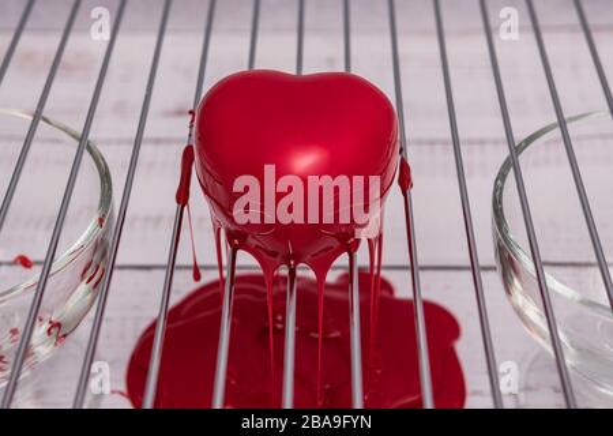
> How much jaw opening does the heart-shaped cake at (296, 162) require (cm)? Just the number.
7.5
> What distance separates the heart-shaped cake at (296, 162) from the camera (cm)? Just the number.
46.6
